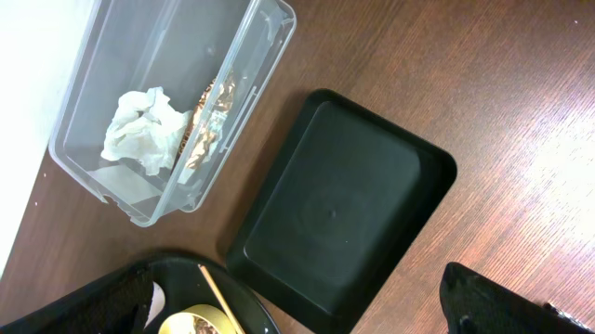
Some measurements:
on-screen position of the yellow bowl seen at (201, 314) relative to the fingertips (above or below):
below
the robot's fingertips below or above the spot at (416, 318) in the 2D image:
above
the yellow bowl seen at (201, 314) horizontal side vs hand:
left
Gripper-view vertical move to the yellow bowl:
down
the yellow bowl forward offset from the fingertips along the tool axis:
0.223 m
